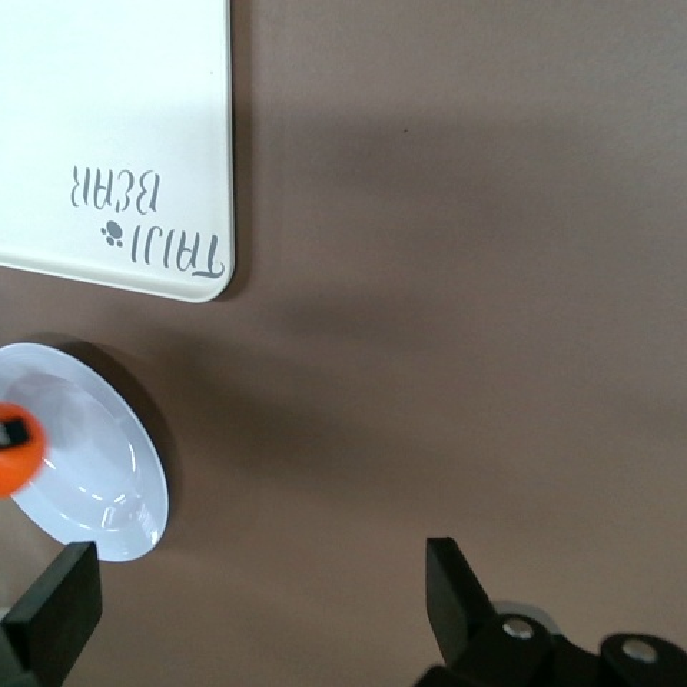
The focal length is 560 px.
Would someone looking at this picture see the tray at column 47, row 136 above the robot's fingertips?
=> Yes.
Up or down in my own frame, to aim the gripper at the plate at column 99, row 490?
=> It's down in the gripper's frame.
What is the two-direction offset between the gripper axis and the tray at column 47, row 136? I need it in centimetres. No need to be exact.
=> The gripper should go 17 cm to the left and 18 cm up.
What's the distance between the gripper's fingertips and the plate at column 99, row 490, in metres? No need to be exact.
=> That's about 0.40 m.
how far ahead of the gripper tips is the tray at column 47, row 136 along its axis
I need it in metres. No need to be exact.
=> 0.26 m from the fingertips.
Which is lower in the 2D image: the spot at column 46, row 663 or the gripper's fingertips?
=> In the 2D image, the spot at column 46, row 663 appears lower than the gripper's fingertips.
